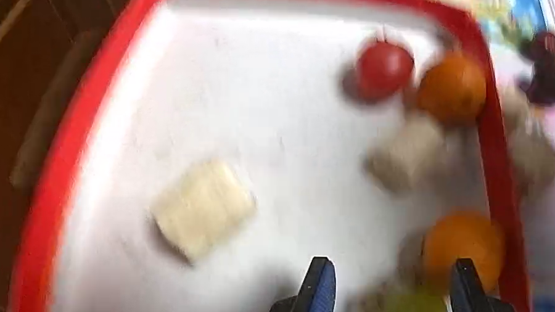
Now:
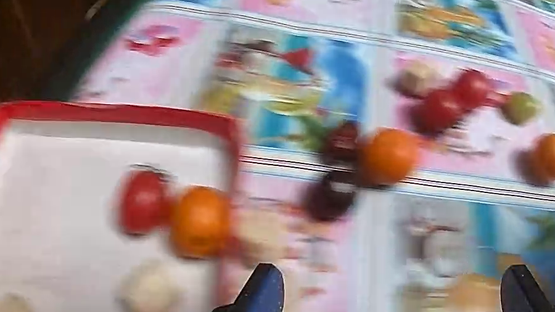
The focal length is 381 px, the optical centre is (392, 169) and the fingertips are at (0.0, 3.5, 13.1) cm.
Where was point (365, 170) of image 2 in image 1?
out of view
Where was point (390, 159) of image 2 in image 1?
out of view
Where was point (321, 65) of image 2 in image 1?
out of view
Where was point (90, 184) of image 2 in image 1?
[296, 56]
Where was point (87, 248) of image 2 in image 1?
[307, 115]
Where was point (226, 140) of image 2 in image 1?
[454, 26]
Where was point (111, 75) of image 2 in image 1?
out of view
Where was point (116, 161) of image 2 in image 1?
[325, 38]
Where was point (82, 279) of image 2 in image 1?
[307, 145]
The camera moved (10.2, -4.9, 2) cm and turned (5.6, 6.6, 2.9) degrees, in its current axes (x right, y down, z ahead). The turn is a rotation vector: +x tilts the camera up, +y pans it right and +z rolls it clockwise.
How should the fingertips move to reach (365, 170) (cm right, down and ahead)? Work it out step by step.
In image 1: out of view, so can't triangulate
Depth ≈ 21.9 cm
Right of the camera = (x - centre x) * depth / focal length = (365 - 392) * 21.9 / 381 = -1.6 cm
Down from the camera = (y - centre y) * depth / focal length = (170 - 169) * 21.9 / 381 = 0.1 cm
Offset = (right, down, depth) - fingertips = (-1.6, 0.1, 21.9) - (0.0, 3.5, 13.1) = (-1.6, -3.4, 8.8) cm
Would closing now pinch that exact spot? no
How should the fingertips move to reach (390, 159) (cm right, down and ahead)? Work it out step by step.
In image 1: out of view, so can't triangulate
Depth ≈ 21.5 cm
Right of the camera = (x - centre x) * depth / focal length = (390 - 392) * 21.5 / 381 = -0.1 cm
Down from the camera = (y - centre y) * depth / focal length = (159 - 169) * 21.5 / 381 = -0.6 cm
Offset = (right, down, depth) - fingertips = (-0.1, -0.6, 21.5) - (0.0, 3.5, 13.1) = (-0.1, -4.1, 8.4) cm
Would closing now pinch that exact spot? no
